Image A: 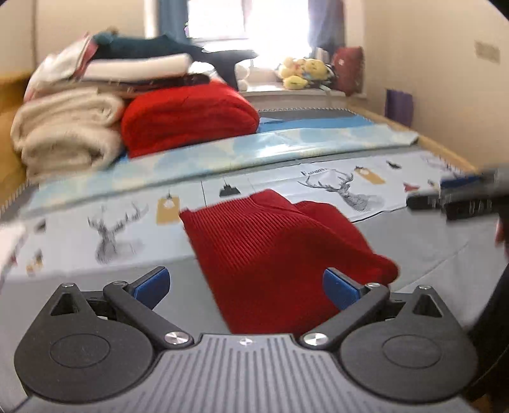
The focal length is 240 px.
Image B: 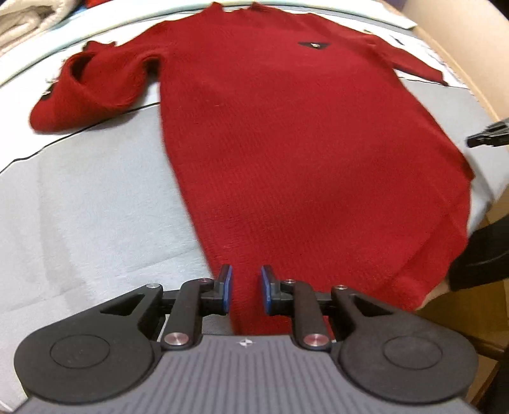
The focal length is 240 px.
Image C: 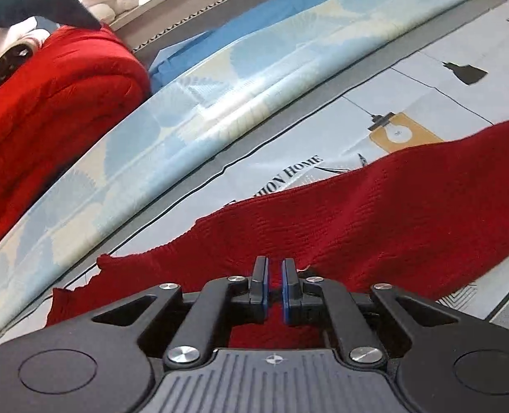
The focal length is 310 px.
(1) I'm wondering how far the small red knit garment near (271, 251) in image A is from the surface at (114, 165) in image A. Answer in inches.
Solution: approximately 33.7 inches
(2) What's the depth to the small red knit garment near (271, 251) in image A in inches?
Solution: approximately 13.5 inches
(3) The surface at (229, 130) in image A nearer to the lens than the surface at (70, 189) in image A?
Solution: nope
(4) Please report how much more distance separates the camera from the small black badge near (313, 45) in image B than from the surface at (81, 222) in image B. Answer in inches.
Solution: approximately 6.6 inches
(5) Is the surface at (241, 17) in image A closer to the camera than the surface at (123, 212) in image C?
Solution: nope
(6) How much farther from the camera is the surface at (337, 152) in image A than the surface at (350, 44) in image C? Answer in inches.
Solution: 16.0 inches
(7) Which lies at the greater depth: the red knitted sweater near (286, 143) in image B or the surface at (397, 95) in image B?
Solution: the surface at (397, 95) in image B
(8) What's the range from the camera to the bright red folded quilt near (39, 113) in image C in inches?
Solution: approximately 19.0 inches
